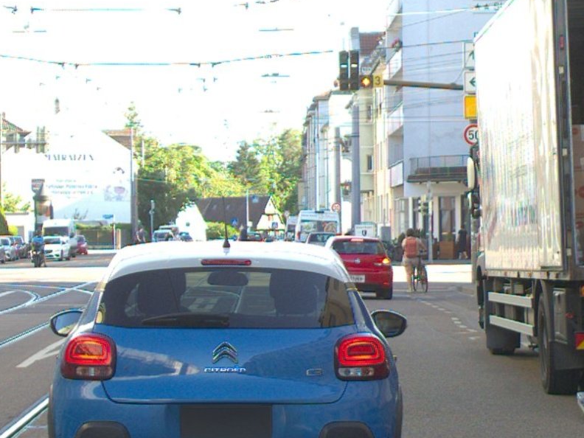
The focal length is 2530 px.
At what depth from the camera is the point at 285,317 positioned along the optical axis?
37.8ft

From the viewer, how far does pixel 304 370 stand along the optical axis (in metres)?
11.5

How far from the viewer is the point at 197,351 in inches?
451

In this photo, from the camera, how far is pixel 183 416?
11154mm

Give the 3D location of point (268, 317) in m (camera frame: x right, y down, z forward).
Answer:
(-0.11, 0.45, 11.52)

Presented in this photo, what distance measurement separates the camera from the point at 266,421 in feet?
37.5

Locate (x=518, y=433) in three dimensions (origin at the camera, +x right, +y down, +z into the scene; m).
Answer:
(1.76, 1.65, 19.51)

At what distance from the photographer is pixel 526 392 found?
24.4 m

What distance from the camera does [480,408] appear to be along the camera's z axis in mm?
22023

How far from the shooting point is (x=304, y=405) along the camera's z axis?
11.4 m

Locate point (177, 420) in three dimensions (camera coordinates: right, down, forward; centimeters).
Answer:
(-51, 89, 1119)

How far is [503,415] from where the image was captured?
21.6 metres
